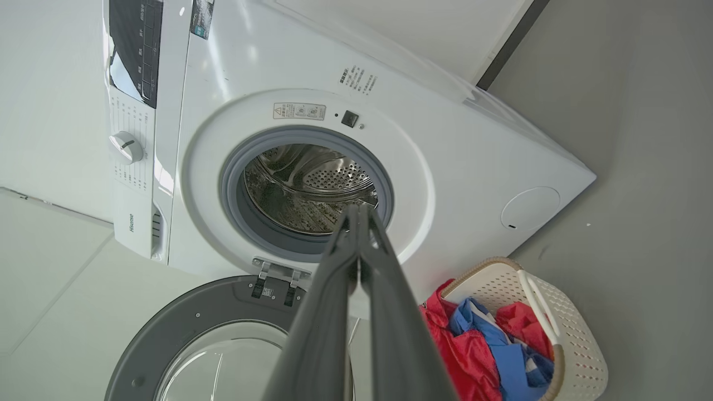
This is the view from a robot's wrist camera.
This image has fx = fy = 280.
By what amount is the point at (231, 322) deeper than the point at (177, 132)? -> With the point at (177, 132) set to zero depth, the point at (231, 322) sits at 5.1 in.
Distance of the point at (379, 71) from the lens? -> The camera is separated from the point at (379, 71) by 14.8 in.
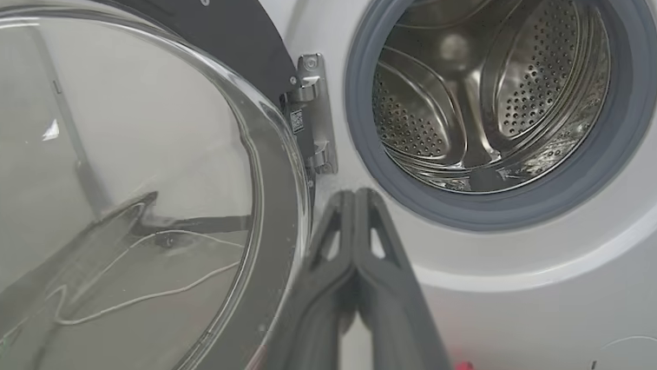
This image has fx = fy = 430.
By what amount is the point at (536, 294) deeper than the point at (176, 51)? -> With the point at (176, 51) set to zero depth, the point at (536, 294) sits at 8.8 in.
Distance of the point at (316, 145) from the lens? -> The camera is separated from the point at (316, 145) by 19.5 in.
